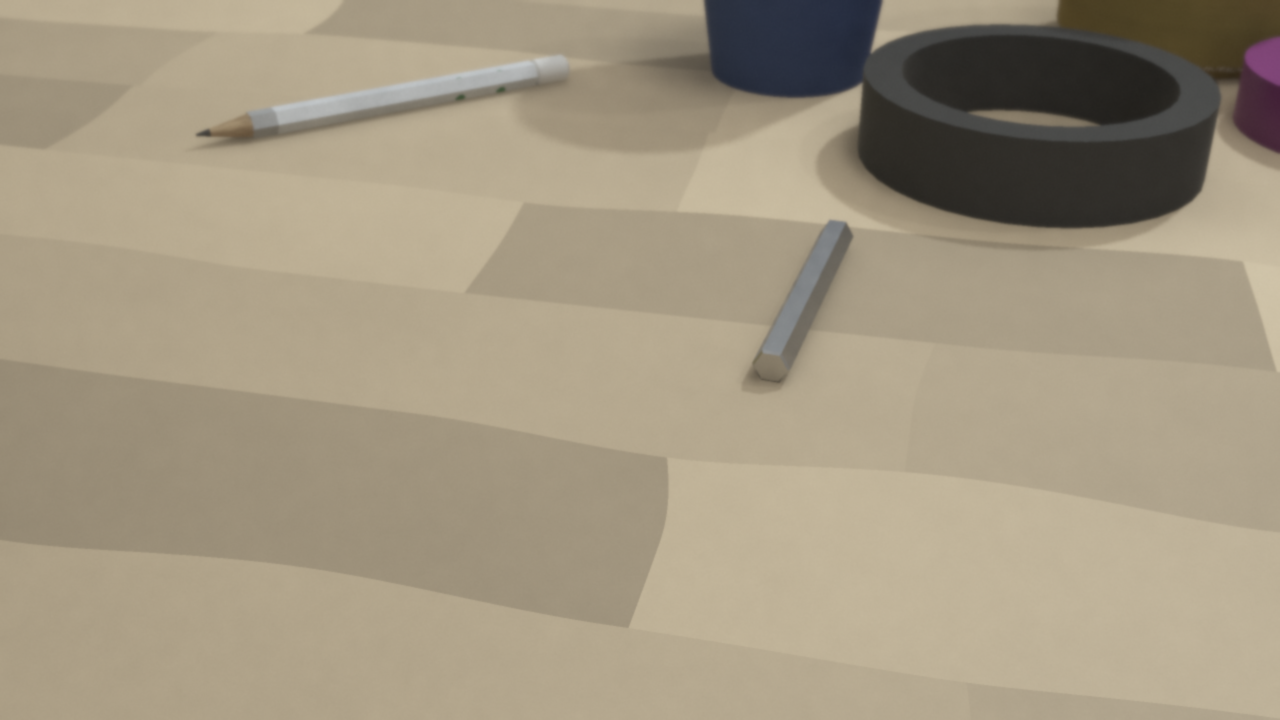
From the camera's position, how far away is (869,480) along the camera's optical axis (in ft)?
0.990

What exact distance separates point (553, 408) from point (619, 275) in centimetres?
6.4

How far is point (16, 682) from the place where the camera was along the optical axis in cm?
25.0

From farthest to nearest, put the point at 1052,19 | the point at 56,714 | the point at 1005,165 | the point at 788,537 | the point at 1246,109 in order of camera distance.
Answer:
the point at 1052,19
the point at 1246,109
the point at 1005,165
the point at 788,537
the point at 56,714

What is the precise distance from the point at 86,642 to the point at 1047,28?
0.338 m

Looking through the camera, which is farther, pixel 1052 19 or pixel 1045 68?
pixel 1052 19

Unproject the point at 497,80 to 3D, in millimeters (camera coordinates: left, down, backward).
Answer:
(44, -87, -485)

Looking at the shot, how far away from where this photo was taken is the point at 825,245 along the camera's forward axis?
0.377 meters

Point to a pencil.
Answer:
(391, 98)

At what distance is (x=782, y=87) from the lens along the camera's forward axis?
1.594ft

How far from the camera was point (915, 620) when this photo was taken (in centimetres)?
26.5

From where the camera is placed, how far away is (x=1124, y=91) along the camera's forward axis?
1.504ft

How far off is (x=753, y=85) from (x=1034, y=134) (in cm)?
11.7

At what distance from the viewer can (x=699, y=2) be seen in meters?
0.576

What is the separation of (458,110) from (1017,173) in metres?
0.173

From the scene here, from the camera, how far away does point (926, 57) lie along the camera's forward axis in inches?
18.08

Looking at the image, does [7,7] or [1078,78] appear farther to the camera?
[7,7]

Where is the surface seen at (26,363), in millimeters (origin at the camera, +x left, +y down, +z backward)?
(134, 1, -339)
